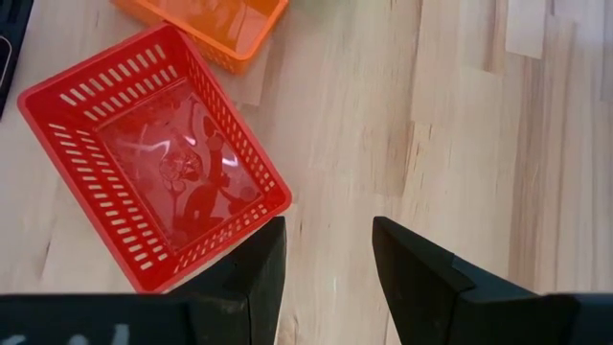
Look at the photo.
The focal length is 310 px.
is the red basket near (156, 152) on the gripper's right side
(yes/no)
No.
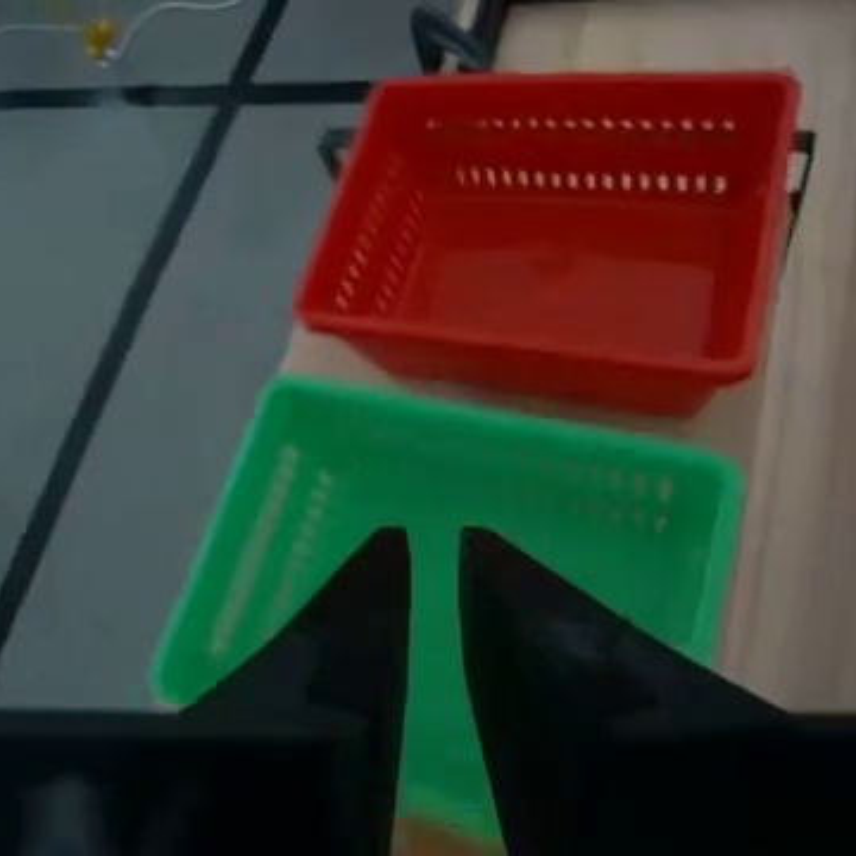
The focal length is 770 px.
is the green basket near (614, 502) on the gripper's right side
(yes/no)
Yes.
